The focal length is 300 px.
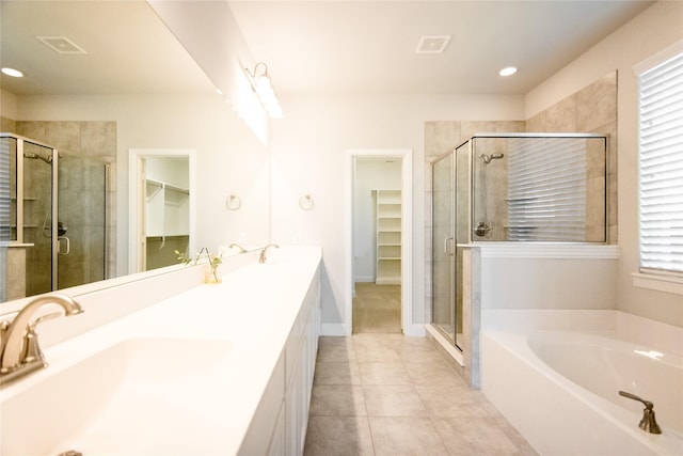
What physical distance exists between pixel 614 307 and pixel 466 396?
4.35 ft

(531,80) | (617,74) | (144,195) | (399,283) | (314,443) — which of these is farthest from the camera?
(399,283)

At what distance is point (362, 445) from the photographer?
5.25ft

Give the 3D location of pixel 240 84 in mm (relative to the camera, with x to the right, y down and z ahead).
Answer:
(-756, -1073, 2215)

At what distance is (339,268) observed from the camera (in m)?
3.22

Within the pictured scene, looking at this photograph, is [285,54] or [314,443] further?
[285,54]

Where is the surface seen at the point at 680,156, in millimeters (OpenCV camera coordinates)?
(2061, -435, 1796)

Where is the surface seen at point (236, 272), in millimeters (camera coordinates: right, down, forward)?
(-757, 323, 2125)

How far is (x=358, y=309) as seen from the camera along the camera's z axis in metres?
4.30

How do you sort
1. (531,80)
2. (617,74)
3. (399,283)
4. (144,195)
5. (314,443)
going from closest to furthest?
(144,195)
(314,443)
(617,74)
(531,80)
(399,283)

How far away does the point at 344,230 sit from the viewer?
10.6ft

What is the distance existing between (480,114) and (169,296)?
3389 millimetres

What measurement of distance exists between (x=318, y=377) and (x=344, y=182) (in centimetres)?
191

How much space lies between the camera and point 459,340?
2463mm

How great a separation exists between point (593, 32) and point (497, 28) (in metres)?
0.77

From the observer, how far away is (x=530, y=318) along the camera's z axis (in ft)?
7.35

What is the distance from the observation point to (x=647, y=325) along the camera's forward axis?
199cm

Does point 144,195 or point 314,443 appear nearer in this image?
point 144,195

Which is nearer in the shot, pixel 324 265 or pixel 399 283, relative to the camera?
pixel 324 265

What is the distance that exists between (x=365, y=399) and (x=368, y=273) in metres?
4.35

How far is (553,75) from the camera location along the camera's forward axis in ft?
9.35

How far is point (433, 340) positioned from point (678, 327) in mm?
1709

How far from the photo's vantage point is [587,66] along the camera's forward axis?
2.48m
